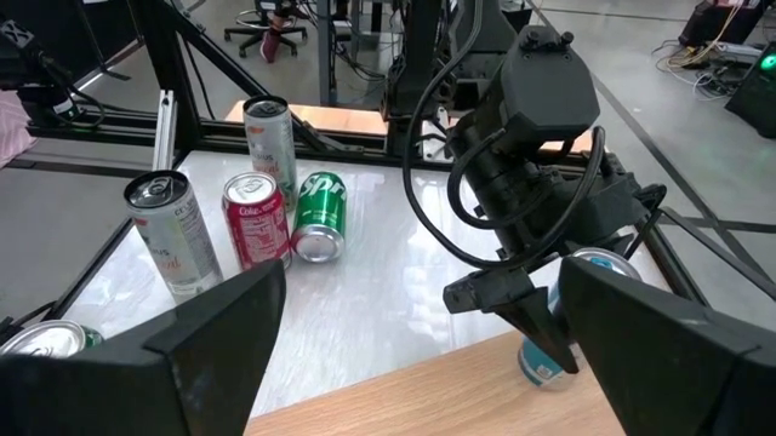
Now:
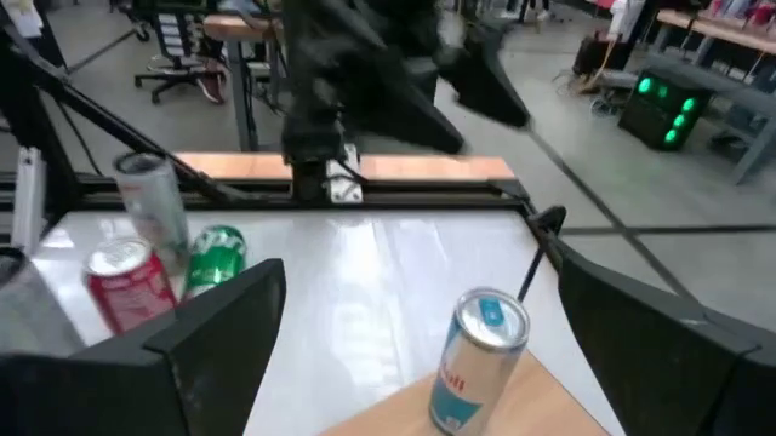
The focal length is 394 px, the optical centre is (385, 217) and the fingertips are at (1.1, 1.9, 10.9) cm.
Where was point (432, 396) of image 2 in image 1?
[522, 348]
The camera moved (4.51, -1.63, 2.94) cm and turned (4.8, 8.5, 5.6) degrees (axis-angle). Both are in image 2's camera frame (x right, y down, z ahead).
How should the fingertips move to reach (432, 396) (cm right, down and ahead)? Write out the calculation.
Match in image 1: (522, 348)
Lens distortion: small
Corrected for the turn = (522, 348) rotated by (-4.8, -8.5, -5.6) degrees = (476, 368)
Parallax in x = 476 − 432 = 44 px
Pixels from centre = 476 − 385 = 91 px
Depth = (focal length × move right − pixels from centre × move ahead) ÷ parallax = (394 × 4.51 − 91 × 2.94) ÷ 44 = (1776.94 − 267.54) ÷ 44 = 1509.4 ÷ 44 = 34.3 cm
Right of the camera ≈ 4.1 cm
Down from the camera ≈ 15.8 cm
Offset = (right, down, depth) − fingertips = (4.1, 15.8, 34.3) − (1.1, 1.9, 10.9) = (3.0, 13.9, 23.4) cm
If I closed now, would that point be between the fingertips? no
